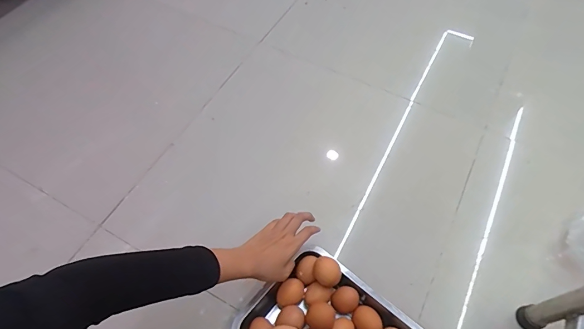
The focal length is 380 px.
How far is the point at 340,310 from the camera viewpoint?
2.063 ft

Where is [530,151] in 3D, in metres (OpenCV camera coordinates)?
(0.911, -0.050, 1.435)

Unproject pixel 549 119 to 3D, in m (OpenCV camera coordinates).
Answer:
(0.963, -0.170, 1.405)

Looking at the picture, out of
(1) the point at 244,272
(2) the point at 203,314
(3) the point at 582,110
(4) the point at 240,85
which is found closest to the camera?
(1) the point at 244,272

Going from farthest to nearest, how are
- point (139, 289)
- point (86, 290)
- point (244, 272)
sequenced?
point (244, 272), point (139, 289), point (86, 290)

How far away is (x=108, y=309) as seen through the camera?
37.7 cm

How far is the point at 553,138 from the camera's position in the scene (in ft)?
4.478

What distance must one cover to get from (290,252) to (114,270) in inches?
9.92

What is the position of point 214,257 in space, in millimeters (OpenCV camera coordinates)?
(-98, 118, 477)

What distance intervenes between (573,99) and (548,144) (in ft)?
0.588

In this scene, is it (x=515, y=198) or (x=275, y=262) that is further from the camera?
(x=515, y=198)

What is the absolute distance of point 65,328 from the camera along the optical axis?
331 millimetres

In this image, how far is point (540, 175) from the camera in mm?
1372

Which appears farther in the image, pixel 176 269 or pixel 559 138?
pixel 559 138

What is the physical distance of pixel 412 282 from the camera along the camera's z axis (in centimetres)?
67.3

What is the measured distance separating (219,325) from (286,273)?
0.176 meters

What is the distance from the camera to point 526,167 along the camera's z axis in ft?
4.689

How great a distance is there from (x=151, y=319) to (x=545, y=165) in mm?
1407

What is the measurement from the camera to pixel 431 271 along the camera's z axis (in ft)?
2.244

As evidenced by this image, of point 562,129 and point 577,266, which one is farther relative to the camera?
point 562,129

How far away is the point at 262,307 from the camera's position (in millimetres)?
626

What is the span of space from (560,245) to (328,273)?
0.470 metres

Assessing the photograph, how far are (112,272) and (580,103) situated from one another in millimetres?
1573
